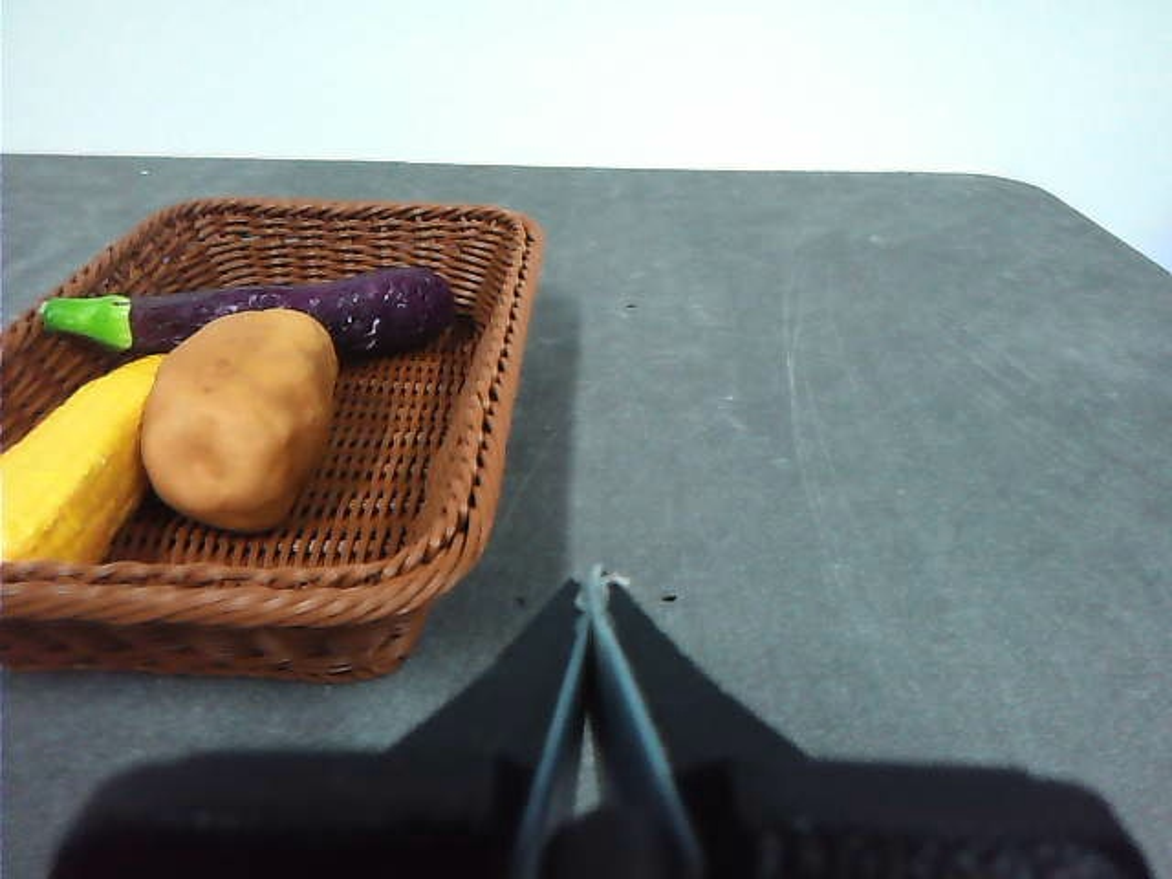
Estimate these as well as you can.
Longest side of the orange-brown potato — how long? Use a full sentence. The estimated length of the orange-brown potato is 82 millimeters.
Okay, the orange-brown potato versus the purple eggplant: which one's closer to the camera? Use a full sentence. Of the orange-brown potato and the purple eggplant, the one in front from the camera's view is the orange-brown potato.
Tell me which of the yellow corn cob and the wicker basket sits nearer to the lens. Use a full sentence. In the comparison between the yellow corn cob and the wicker basket, the closer to the camera is the wicker basket.
